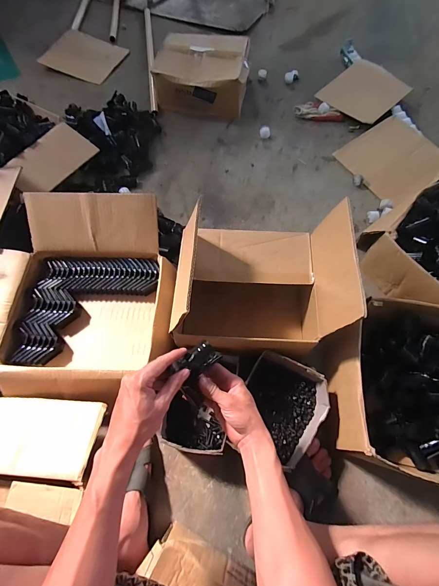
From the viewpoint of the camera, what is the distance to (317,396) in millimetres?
653

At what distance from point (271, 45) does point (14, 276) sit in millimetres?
1430

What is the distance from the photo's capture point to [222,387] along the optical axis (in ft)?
1.602

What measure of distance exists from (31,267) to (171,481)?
58.1 centimetres

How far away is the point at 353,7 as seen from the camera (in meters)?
1.407

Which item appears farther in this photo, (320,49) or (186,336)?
(320,49)

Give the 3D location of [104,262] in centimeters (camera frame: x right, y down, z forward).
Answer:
(-28.5, -7.7, 73.1)

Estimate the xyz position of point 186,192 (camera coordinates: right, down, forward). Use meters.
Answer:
(-0.109, -0.330, 0.969)

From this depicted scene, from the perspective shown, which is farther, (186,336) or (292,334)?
(292,334)

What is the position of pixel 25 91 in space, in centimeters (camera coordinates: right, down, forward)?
(-78.1, -80.8, 118.7)

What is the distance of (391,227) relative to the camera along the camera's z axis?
74.9 cm

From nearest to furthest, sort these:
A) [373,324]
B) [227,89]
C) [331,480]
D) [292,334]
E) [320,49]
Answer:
[331,480] → [373,324] → [292,334] → [227,89] → [320,49]

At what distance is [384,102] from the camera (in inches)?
41.37

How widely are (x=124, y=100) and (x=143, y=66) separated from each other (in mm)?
287

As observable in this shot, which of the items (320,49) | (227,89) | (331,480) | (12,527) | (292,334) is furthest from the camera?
(320,49)

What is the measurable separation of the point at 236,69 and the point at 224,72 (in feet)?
0.146

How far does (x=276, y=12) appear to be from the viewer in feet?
4.658

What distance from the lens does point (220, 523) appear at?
0.590 meters

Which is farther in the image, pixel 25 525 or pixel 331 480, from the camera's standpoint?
pixel 331 480

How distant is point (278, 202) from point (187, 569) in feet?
2.960

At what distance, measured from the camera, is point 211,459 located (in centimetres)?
63.5

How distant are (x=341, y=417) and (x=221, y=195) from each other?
0.715m

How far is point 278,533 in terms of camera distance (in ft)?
1.188
